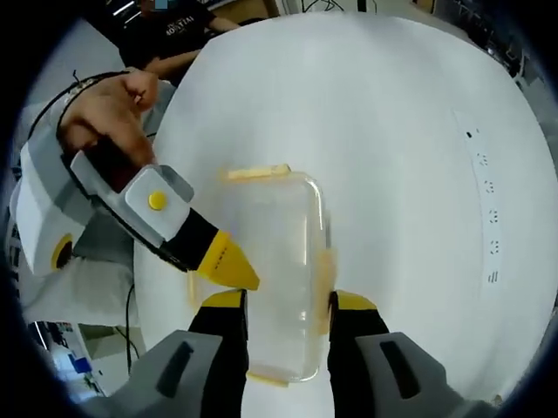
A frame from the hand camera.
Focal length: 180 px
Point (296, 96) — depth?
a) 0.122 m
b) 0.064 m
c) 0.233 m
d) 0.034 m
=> c
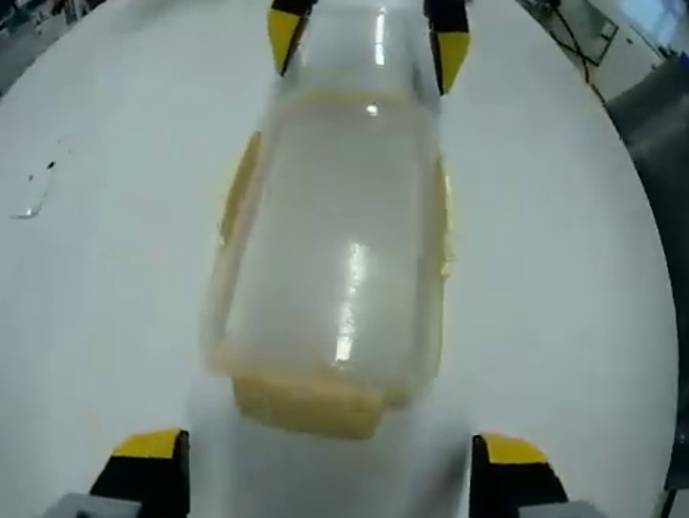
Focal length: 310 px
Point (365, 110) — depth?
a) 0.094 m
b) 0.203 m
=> b
